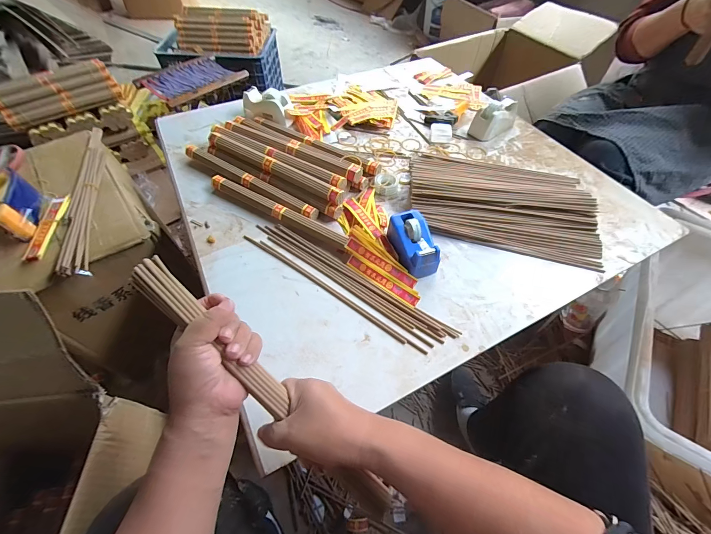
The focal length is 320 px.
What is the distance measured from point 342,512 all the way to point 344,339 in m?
0.471

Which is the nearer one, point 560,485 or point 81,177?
point 560,485

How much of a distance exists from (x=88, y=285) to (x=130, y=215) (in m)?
0.148

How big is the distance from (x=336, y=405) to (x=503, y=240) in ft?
1.370

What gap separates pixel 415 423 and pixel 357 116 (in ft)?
2.415

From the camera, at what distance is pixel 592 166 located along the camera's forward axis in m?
0.667

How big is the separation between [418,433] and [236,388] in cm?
16.5

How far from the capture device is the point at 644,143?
2.224 feet

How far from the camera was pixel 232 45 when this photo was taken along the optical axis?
1.312 meters

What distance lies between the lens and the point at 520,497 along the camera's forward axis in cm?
23.6

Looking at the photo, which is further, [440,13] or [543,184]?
[440,13]

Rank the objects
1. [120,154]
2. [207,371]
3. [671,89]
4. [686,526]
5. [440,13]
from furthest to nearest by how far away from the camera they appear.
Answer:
[440,13] → [120,154] → [671,89] → [686,526] → [207,371]

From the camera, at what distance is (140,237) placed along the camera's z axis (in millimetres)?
586

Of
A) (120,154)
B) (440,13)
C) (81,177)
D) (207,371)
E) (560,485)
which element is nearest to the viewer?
(207,371)

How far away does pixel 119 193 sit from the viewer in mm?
640

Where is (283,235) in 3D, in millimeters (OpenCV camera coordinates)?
(-122, -53, 544)

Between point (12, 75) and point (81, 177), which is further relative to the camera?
point (12, 75)

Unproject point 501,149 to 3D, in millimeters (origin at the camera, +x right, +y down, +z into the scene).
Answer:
(320, -256, 703)

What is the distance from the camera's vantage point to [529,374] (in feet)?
1.498

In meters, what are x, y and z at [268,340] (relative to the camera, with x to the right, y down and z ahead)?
(-0.117, 0.099, 0.434)

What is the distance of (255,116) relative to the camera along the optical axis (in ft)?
2.344

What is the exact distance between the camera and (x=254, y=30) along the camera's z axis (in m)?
1.332

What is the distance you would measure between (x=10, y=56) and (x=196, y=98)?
32.00 inches
